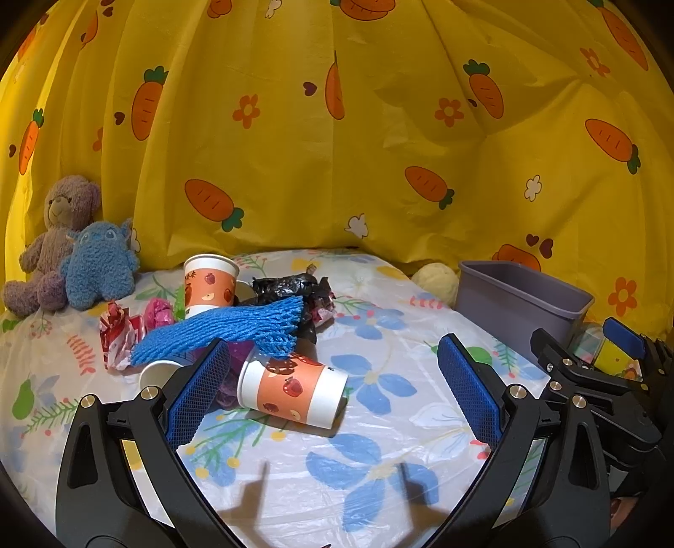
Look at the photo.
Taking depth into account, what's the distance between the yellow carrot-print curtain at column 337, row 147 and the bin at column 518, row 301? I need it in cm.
approx. 42 centimeters

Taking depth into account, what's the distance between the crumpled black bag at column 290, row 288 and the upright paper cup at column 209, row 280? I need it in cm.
approx. 10 centimeters

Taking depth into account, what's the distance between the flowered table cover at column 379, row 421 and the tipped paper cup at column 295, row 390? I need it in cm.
approx. 9 centimeters

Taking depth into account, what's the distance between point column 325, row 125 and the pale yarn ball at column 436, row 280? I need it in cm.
approx. 41 centimeters

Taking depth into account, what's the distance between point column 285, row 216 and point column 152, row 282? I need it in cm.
approx. 33 centimeters

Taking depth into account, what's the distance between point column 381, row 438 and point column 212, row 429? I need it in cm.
approx. 15 centimeters

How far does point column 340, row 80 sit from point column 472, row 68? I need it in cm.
approx. 33 centimeters

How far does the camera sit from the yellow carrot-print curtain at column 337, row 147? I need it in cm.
approx. 47 centimeters

